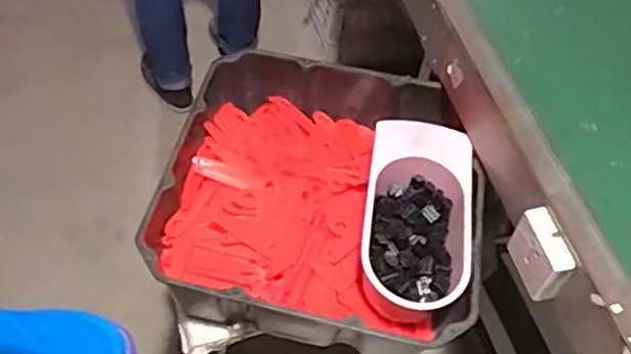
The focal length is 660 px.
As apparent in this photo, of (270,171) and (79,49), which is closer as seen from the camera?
(270,171)

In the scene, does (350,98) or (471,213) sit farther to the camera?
(350,98)

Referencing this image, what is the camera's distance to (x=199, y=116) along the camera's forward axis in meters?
1.01

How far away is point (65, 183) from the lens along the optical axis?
5.844 ft

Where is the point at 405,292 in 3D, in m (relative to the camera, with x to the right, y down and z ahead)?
(0.116, 0.149, 0.854)

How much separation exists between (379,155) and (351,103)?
182mm

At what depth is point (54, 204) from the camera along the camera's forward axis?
177.0cm

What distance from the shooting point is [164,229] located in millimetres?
904

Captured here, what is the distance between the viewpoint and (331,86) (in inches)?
42.03

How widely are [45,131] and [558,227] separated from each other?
147.2 cm

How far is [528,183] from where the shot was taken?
2.734 feet

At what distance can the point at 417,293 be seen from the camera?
2.845 ft

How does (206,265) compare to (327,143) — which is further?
(327,143)

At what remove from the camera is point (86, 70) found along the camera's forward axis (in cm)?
193.9

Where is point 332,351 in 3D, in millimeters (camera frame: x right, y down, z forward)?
(38, 390, 1472)

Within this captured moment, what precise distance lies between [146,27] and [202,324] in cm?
97.7

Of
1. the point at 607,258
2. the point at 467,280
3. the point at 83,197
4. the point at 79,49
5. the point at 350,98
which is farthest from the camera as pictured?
the point at 79,49

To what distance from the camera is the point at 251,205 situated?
0.94 meters

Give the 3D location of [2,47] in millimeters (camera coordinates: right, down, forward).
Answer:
(-914, -379, 1926)

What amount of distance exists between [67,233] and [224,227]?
967 mm

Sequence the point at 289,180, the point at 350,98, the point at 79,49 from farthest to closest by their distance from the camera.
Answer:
the point at 79,49 > the point at 350,98 > the point at 289,180

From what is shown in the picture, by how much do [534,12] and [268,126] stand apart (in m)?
0.46

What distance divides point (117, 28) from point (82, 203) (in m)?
0.52
